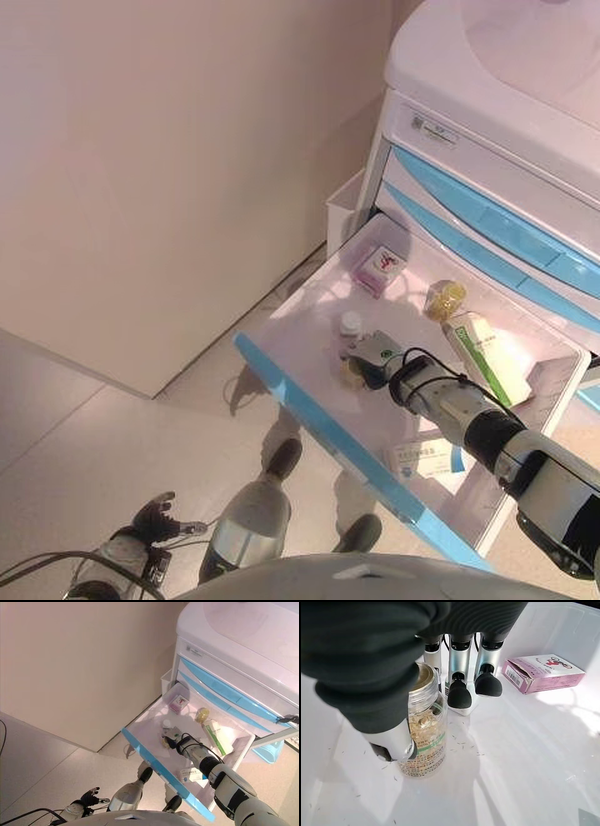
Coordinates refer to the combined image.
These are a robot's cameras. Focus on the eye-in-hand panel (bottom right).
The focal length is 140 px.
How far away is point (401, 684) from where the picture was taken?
2.00 inches

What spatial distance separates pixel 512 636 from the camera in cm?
24.3

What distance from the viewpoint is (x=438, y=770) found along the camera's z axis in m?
0.147

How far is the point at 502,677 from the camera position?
26.1cm

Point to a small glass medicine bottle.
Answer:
(423, 737)

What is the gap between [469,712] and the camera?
0.199 meters

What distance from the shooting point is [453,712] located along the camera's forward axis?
20.3cm
